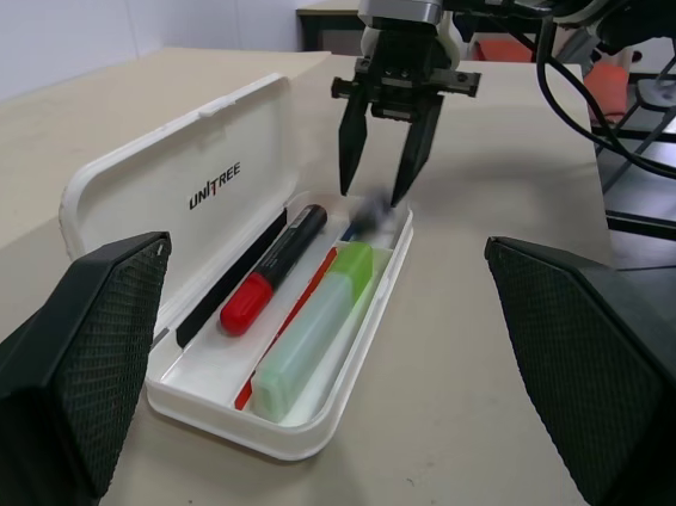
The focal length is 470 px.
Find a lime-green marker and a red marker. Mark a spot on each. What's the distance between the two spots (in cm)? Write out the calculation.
Lime-green marker: pixel (320, 320), depth ≈ 22.2 cm
Red marker: pixel (275, 269), depth ≈ 26.7 cm
Offset across the image ≈ 3.0 cm
Depth offset = 26.7 - 22.2 = 4.5 cm
Distance = √(offset across the image² + depth offset²) = √(3.0² + 4.5²) = 5.4 cm
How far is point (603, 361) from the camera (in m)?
0.065
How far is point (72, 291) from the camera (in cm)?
7.0
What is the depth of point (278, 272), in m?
0.267
